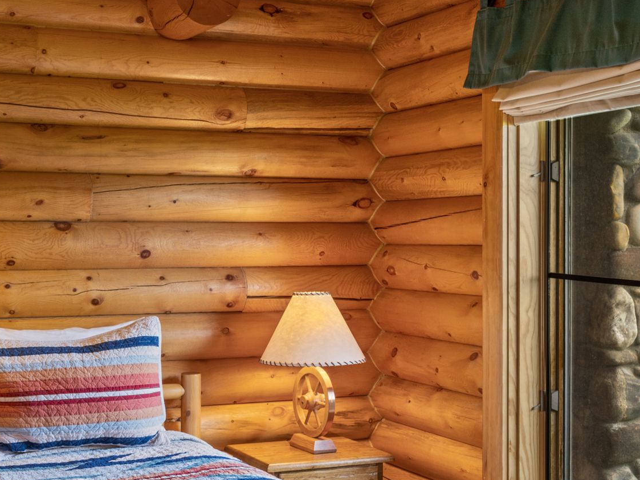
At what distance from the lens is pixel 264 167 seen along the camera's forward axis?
412 cm

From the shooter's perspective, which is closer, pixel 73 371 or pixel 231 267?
pixel 73 371

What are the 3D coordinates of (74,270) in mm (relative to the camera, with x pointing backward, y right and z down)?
(-3723, -997, 123)

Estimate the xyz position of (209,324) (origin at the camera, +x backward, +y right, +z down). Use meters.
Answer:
(-4.01, -0.48, 0.37)

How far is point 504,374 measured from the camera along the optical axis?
3525mm

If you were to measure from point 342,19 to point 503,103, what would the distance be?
1.08 metres

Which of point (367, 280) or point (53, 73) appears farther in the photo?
point (367, 280)

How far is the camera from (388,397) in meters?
4.28

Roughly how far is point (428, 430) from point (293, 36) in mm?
1804

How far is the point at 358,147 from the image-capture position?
436cm

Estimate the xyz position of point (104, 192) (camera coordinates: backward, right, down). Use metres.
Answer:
(-3.77, -0.89, -0.19)

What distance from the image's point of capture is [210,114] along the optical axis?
397 centimetres

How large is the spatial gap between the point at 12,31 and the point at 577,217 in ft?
7.33

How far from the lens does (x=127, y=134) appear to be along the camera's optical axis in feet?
12.5

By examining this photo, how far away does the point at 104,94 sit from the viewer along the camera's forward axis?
12.3ft

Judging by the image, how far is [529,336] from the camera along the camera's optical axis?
3.54 m

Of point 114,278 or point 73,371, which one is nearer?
point 73,371

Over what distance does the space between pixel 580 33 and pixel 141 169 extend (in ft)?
5.80

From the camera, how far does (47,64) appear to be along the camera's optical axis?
3608 millimetres

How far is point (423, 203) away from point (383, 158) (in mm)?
416

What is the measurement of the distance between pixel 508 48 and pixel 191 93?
1.31 metres
